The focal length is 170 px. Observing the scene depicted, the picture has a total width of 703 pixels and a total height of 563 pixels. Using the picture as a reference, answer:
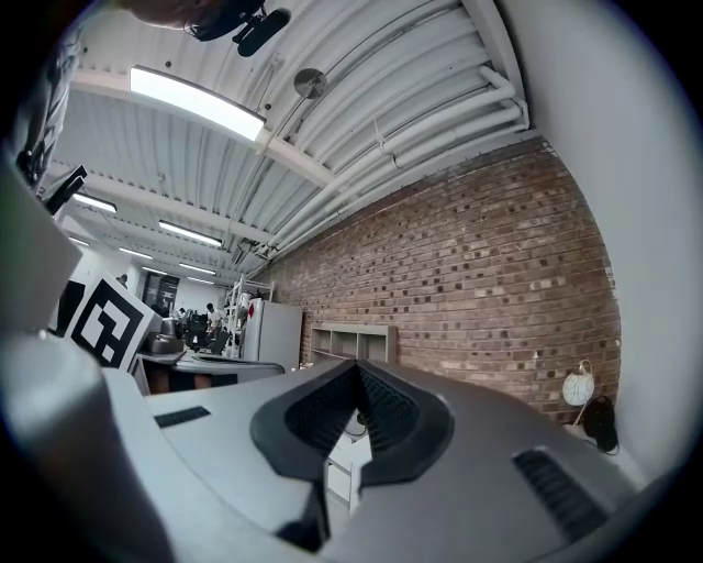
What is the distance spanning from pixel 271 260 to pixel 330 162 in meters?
2.566

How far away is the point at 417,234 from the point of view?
1177 mm

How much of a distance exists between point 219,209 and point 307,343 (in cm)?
243.3

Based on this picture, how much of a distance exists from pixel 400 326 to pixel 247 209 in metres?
2.595

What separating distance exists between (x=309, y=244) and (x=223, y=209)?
1532 millimetres

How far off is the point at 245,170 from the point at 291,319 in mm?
1782

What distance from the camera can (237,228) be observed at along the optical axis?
238.4 centimetres

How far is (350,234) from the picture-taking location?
66.97 inches

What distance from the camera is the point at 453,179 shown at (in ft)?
3.442

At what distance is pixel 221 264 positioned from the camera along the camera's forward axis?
12.206ft

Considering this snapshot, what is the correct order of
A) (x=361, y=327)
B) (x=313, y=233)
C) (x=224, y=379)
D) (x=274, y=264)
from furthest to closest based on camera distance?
(x=274, y=264), (x=313, y=233), (x=361, y=327), (x=224, y=379)

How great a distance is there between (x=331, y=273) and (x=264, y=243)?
5.844 feet

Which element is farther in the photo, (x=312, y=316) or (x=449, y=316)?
(x=312, y=316)

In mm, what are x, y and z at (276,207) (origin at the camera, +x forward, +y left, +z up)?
(2126, 1147, 1035)

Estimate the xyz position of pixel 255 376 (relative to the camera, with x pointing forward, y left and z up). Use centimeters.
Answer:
(13.0, 9.5, -9.0)

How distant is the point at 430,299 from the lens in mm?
1020

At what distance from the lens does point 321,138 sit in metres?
1.223

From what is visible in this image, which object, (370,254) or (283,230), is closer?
(370,254)

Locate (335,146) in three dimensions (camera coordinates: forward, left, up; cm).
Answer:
(129.5, 19.9, 123.0)

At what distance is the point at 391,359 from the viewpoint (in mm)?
1019

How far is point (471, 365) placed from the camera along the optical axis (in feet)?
2.487

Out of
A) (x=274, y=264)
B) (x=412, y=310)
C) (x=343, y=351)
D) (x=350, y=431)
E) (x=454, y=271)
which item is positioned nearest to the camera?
(x=350, y=431)
